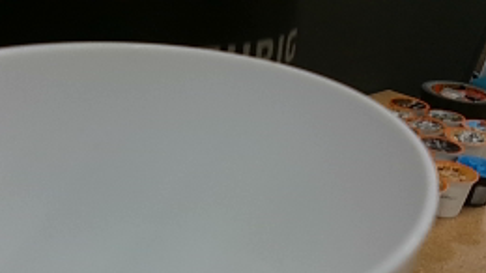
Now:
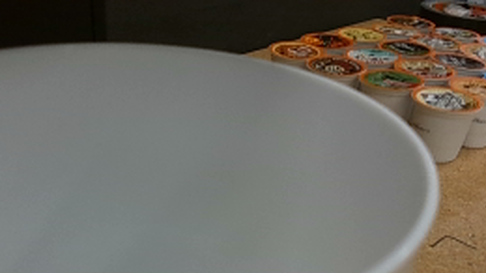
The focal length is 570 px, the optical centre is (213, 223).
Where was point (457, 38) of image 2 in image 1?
[444, 121]
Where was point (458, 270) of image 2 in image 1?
out of view
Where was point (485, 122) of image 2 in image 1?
[452, 198]
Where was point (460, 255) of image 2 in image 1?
out of view
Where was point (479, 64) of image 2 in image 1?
[457, 148]
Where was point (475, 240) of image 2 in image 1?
out of view
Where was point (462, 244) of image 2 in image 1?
out of view
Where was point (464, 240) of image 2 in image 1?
out of view
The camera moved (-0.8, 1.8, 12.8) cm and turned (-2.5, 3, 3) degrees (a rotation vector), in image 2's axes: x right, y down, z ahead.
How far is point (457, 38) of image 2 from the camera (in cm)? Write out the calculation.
In image 1: (444, 121)
Lens distortion: small
With the camera's turn undone = (444, 121) rotated by (2.5, -3, -3) degrees = (406, 86)
Shift in x = 406 − 457 = -51 px
Pixels from centre = 406 − 213 = 193 px
Depth = (focal length × move right − pixels from centre × move ahead) / shift = (570 × (-0.8) − 193 × 12.8) / (-51) = (-456 − 2470.4) / (-51) = -2926.4 / (-51) = 57.4 cm
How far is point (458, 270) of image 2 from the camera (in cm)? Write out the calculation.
In image 1: out of view, so can't triangulate
Estimated depth ≈ 32.3 cm
